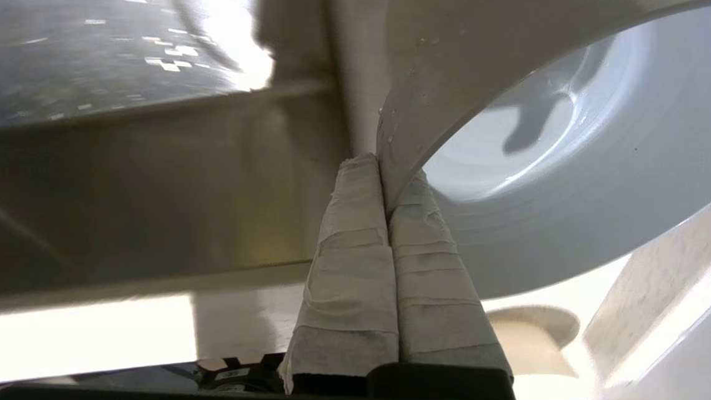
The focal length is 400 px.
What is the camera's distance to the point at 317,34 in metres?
0.37

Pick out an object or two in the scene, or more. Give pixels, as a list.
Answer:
- small round white plastic-looking bowl (563, 155)

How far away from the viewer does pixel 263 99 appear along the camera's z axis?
411mm

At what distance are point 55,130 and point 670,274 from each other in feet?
1.82

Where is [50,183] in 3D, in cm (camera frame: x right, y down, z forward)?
(-34.2, -1.9, 43.5)

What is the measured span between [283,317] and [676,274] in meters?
0.25

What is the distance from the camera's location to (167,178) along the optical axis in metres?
0.43

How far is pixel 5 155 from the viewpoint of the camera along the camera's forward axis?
16.96 inches

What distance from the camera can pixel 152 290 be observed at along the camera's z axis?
0.27 m

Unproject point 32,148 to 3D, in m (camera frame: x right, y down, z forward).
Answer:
(-0.358, -0.057, 0.428)

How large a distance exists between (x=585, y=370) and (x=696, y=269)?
14.2 cm

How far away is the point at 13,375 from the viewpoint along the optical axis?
0.33m

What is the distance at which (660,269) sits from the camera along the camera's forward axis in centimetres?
24.5

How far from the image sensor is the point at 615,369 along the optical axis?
0.30 meters

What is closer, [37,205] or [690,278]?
[690,278]

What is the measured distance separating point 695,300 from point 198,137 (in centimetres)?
42.8
